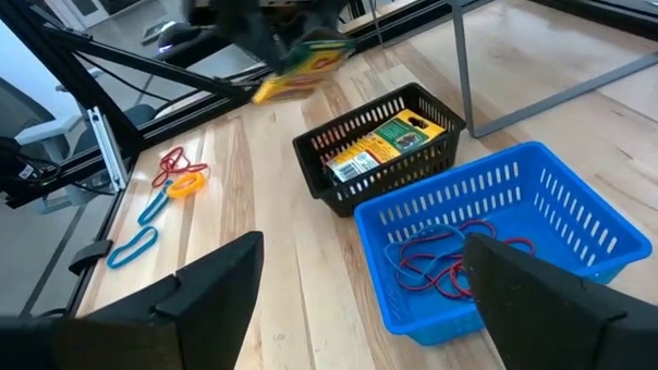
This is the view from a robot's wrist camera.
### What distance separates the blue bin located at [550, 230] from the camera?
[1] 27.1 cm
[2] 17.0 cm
1

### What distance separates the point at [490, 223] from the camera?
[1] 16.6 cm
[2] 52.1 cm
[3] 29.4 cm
3

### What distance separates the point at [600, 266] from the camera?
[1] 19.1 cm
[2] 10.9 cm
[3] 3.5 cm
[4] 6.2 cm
1

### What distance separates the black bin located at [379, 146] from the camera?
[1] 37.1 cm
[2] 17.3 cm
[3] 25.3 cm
1

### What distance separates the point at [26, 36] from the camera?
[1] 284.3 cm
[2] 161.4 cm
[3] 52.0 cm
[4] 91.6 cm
3

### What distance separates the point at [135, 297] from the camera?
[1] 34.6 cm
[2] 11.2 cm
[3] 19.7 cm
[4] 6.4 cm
4

